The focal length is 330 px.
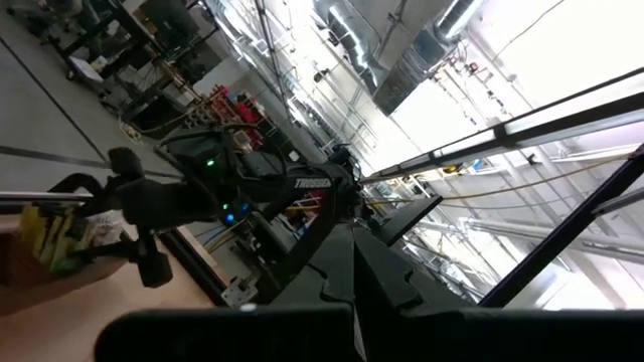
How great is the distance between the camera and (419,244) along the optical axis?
4350 mm

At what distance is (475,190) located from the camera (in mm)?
3721

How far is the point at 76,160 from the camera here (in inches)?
85.45

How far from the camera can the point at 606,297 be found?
9.036 feet

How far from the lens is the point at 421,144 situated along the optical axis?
12.179ft

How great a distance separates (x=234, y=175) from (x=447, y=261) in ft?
13.795

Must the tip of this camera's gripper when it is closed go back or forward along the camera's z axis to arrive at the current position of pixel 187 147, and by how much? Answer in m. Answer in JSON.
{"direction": "forward", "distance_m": 0.280}

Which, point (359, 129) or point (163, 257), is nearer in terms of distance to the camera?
point (163, 257)

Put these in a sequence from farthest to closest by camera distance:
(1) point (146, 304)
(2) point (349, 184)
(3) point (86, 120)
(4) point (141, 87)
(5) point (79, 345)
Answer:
1. (4) point (141, 87)
2. (3) point (86, 120)
3. (2) point (349, 184)
4. (1) point (146, 304)
5. (5) point (79, 345)

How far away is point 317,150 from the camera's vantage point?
4.451m

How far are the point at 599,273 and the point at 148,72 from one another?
480.9 centimetres

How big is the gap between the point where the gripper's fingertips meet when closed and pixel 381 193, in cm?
423.3

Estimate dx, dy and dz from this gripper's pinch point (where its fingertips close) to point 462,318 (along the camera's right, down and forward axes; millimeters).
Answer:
(7, -3, -70)

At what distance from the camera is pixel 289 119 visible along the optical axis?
4.336m

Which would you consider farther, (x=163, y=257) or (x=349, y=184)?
(x=349, y=184)

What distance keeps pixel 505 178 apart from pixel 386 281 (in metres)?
3.585

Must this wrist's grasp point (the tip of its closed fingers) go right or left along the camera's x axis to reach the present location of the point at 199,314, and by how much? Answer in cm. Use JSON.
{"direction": "left", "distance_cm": 2.4}

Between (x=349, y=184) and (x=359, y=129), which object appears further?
(x=359, y=129)

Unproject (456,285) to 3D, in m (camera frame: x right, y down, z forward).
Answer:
(1.657, 1.275, 4.091)

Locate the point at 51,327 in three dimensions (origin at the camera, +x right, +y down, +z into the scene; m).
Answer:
(-0.300, 0.158, 0.355)

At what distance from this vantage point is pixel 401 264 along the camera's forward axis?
0.250ft

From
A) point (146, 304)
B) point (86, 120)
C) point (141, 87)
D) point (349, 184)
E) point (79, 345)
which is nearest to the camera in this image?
point (79, 345)

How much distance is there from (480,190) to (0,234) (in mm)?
3906

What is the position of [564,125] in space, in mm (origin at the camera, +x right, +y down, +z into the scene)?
(1120, -276, 1512)

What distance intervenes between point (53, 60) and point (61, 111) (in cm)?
91.2

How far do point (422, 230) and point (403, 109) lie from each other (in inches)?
65.42

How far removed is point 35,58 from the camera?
8.969ft
